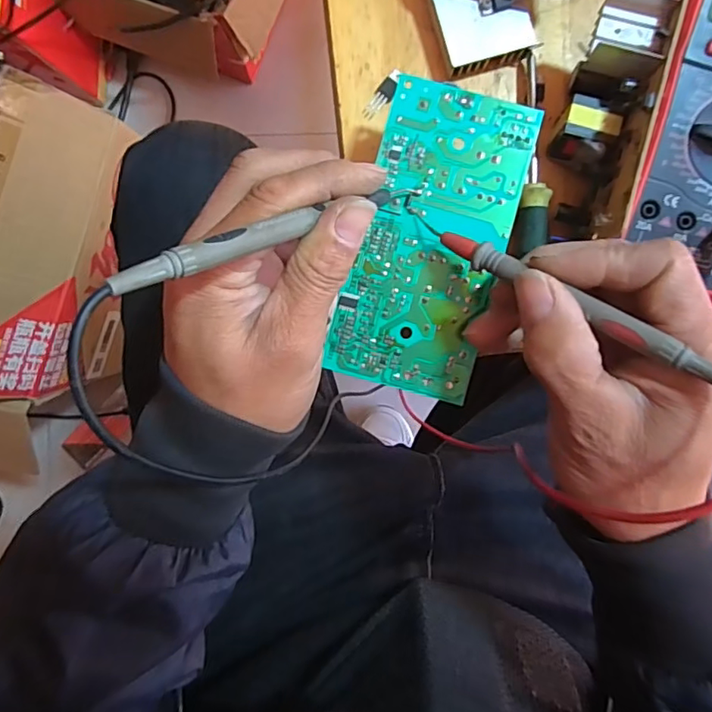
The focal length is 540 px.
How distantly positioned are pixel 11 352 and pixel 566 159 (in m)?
0.540

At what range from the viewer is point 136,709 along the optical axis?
291 mm

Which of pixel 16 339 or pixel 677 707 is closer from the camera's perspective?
pixel 677 707

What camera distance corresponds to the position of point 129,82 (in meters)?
0.811

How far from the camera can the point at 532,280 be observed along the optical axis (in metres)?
0.206

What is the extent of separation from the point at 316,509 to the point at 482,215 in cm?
24.6

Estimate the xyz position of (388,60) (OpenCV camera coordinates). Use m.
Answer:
(0.019, -0.167, 0.286)

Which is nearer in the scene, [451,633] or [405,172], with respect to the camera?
[405,172]

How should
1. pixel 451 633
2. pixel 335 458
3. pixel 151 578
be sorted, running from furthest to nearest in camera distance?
pixel 335 458, pixel 451 633, pixel 151 578

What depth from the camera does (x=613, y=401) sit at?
0.201 meters

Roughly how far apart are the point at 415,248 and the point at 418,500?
0.236 meters

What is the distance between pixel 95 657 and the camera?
0.819ft

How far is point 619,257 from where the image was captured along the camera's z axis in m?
0.202

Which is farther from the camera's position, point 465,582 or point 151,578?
point 465,582

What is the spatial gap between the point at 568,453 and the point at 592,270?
73mm

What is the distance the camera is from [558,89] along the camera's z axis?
11.17 inches

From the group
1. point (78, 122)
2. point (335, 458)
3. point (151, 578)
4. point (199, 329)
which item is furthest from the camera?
point (78, 122)

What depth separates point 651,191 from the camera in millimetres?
255

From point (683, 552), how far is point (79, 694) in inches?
10.13

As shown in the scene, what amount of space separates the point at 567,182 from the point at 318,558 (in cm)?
30.3

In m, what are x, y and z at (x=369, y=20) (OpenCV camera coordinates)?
(0.008, -0.189, 0.284)

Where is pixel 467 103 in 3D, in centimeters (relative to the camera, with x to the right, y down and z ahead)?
(5.5, -12.3, 24.8)

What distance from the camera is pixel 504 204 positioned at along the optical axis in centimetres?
25.2
